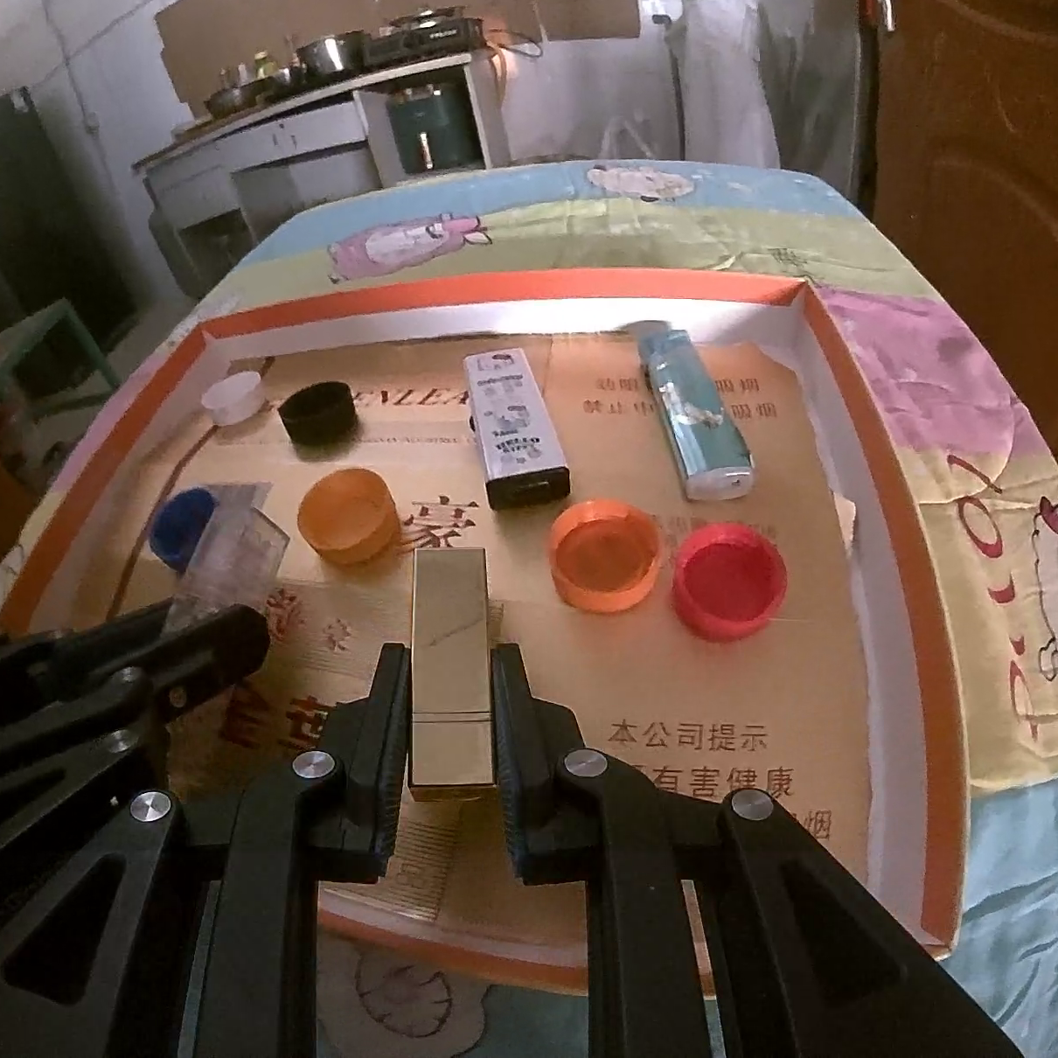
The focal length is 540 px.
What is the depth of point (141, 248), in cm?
209.6
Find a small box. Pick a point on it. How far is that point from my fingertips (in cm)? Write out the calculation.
Where the fingertips would meet: pixel (459, 668), depth ~ 12.9 cm
Small box: pixel (452, 696), depth ~ 10.7 cm
Forward = object depth - fingertip depth = 10.7 - 12.9 = -2.2 cm
Right of the fingertips ~ -0.2 cm
Down from the fingertips ~ 0.0 cm
Total distance = sqrt(forward**2 + right**2 + down**2) = sqrt((-2.2)**2 + (-0.2)**2 + 0.0**2) = 2.2 cm
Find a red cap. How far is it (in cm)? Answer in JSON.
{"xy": [728, 574], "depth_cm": 12.6}
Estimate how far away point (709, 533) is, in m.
0.13
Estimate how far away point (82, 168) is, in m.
1.72
